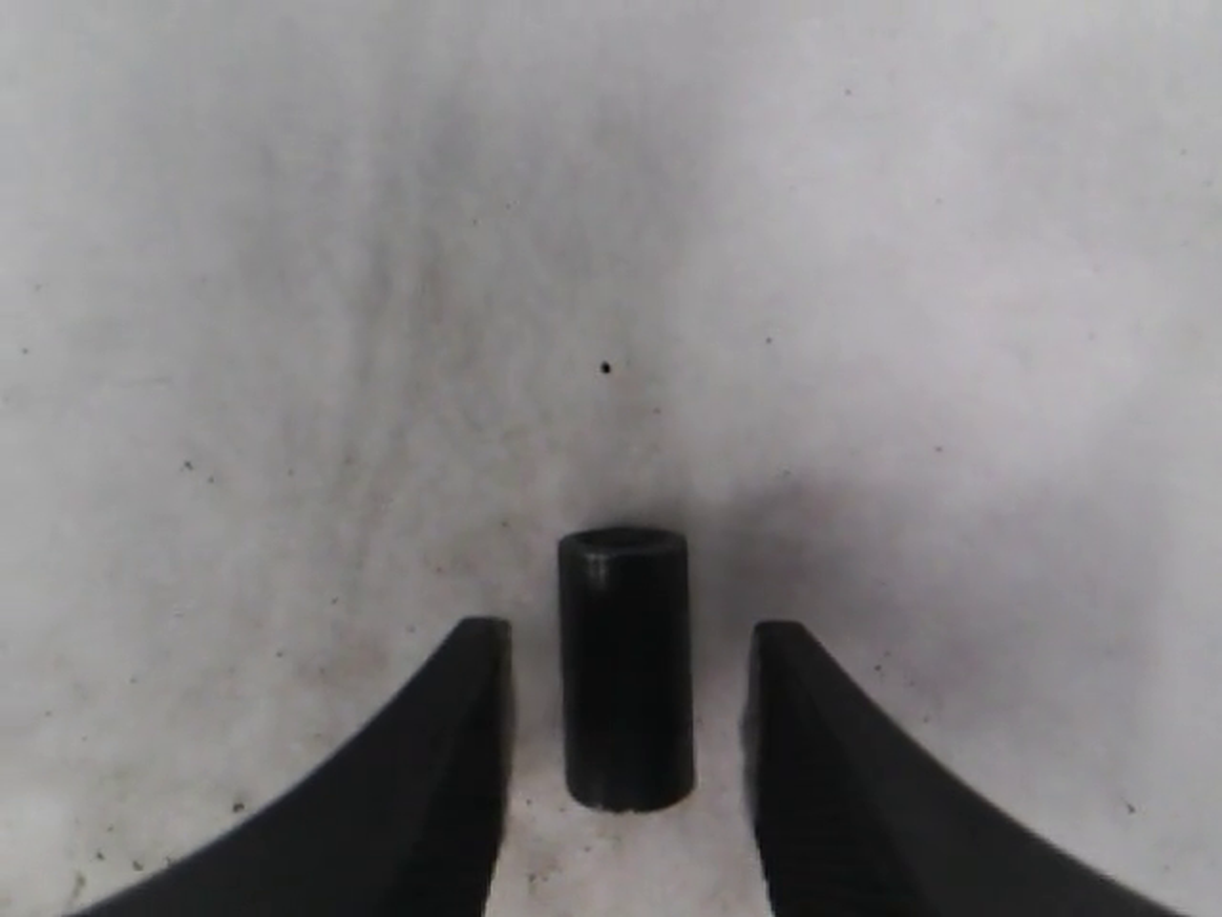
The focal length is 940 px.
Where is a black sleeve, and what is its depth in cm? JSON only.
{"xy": [625, 665], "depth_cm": 12.3}
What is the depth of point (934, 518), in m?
0.14
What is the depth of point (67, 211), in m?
0.13
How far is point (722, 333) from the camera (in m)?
0.14
